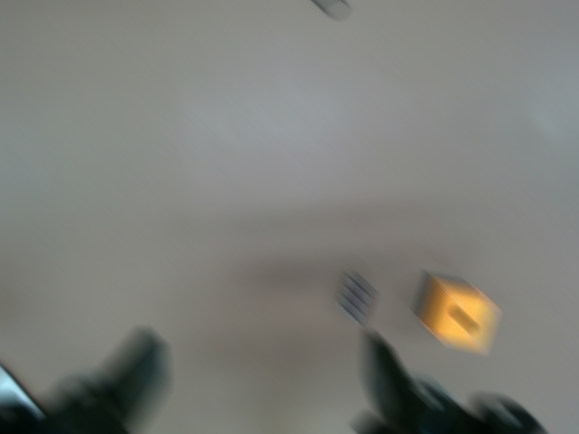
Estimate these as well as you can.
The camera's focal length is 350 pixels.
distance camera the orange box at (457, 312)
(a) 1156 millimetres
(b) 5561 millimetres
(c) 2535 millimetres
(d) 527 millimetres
(d) 527 millimetres
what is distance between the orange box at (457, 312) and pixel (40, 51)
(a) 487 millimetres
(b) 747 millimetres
(b) 747 millimetres
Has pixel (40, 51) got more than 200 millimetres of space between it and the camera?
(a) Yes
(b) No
(a) Yes
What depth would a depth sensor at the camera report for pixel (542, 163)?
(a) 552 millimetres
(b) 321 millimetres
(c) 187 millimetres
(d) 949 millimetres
(a) 552 millimetres
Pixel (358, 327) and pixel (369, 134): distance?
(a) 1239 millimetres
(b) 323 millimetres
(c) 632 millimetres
(b) 323 millimetres
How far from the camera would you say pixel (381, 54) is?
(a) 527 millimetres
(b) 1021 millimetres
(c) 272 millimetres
(a) 527 millimetres
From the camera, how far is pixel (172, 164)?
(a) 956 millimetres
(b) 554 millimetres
(b) 554 millimetres
